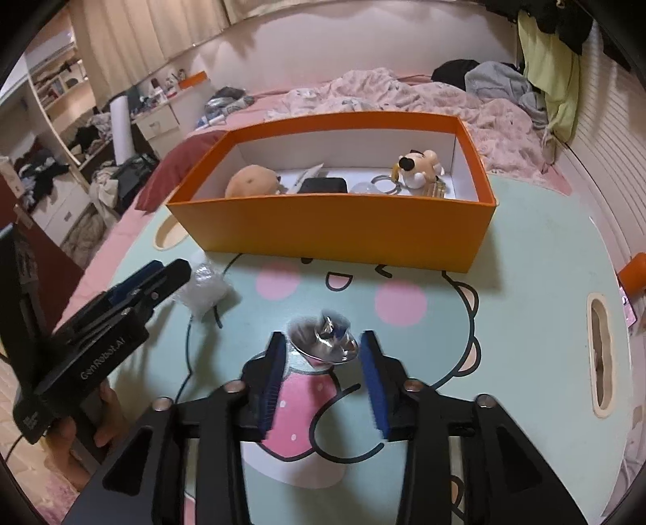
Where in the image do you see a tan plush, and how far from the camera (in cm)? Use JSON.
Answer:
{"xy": [252, 184], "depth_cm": 22.2}

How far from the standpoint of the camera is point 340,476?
0.346ft

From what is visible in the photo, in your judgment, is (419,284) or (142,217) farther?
(142,217)

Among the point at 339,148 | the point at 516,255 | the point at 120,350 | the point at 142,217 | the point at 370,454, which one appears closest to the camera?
the point at 120,350

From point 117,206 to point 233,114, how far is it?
1038mm

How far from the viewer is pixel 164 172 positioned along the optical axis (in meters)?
0.728

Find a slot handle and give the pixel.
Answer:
(601, 355)

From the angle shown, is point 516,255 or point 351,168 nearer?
point 516,255

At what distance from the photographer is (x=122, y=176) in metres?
1.202

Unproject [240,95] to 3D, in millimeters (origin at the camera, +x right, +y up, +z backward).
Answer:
(-528, 1142, -1215)

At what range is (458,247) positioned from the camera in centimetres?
14.2

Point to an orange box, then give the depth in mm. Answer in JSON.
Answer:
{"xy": [331, 230], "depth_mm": 158}

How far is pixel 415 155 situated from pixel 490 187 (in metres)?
0.098

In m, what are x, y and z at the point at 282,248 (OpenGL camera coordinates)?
(-0.031, 0.020, -0.192)

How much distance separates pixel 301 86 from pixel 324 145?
135.1 centimetres

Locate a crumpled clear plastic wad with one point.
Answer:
[203,289]

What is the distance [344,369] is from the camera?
0.143 meters

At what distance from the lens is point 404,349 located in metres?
0.142

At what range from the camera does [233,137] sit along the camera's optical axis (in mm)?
239

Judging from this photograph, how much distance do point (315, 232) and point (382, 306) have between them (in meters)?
0.067

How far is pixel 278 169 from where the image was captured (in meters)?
0.272

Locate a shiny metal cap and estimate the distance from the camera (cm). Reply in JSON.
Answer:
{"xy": [323, 343], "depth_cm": 11.5}
